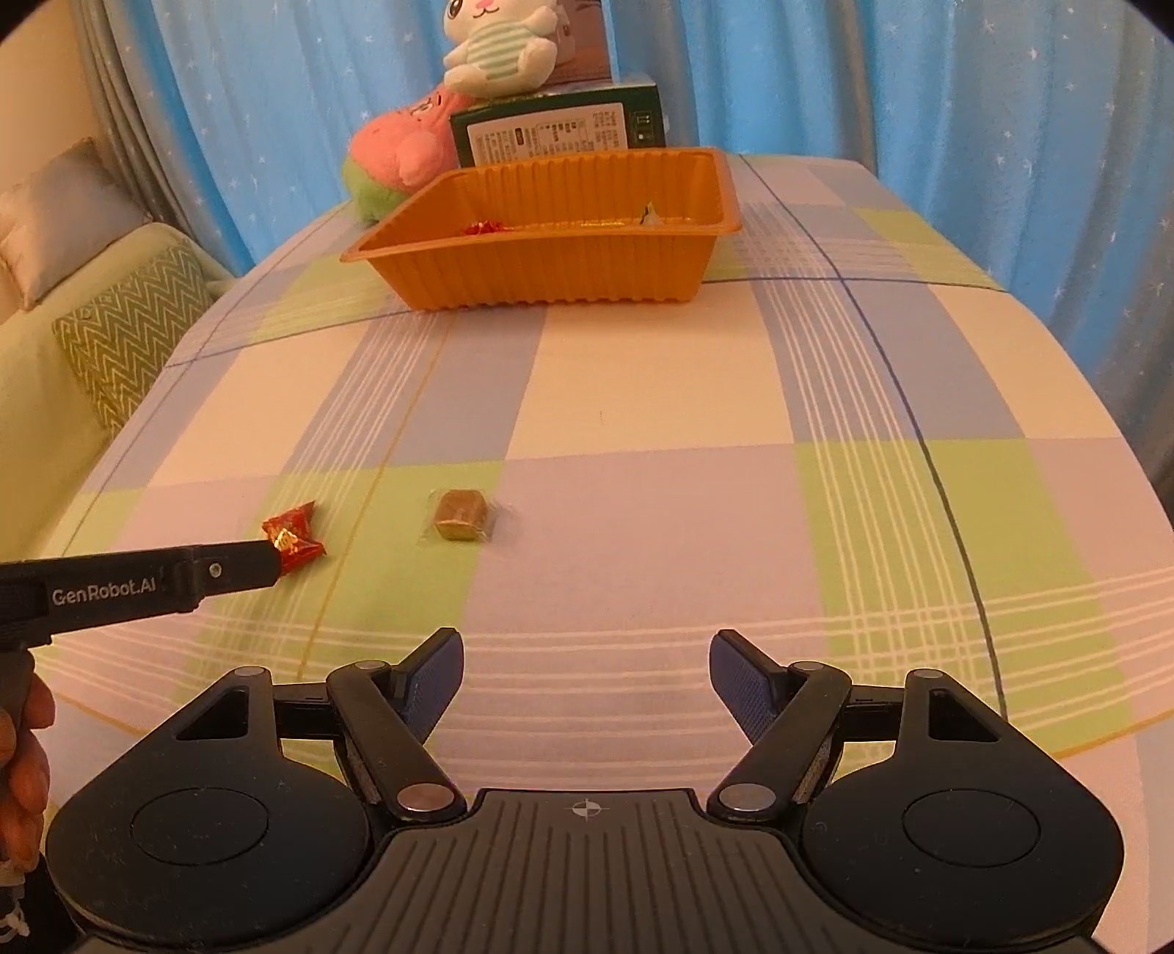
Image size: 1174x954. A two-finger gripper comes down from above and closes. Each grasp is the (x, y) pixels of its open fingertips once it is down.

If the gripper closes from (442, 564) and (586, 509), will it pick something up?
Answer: No

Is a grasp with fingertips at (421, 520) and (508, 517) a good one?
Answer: Yes

